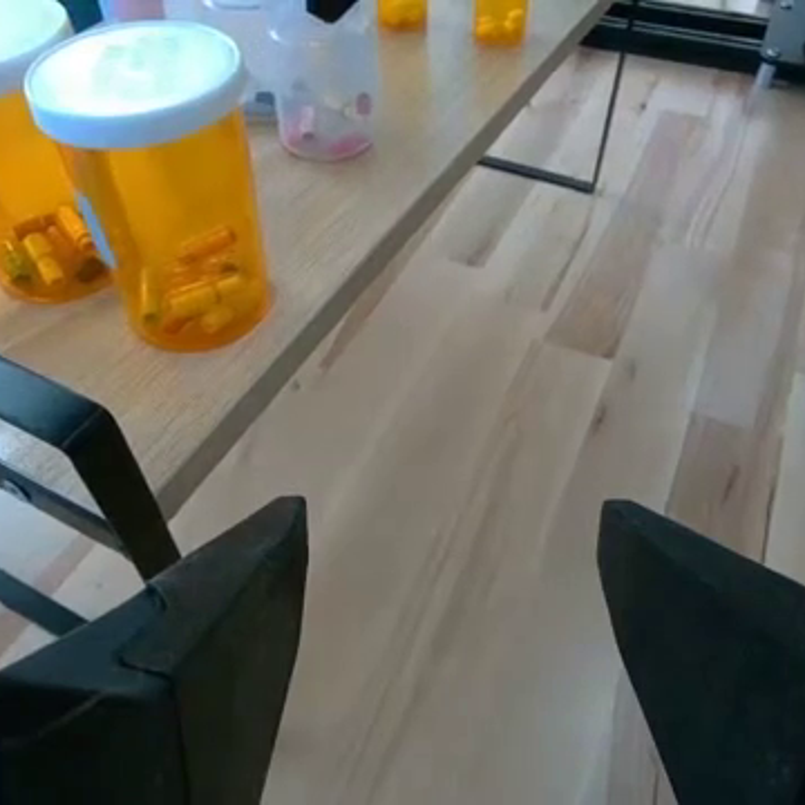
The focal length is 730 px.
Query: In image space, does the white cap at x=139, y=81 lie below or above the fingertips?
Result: above
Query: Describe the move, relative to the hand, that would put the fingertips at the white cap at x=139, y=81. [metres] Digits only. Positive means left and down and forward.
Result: 0.063, -0.068, 0.061
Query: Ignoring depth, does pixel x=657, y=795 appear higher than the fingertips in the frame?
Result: no
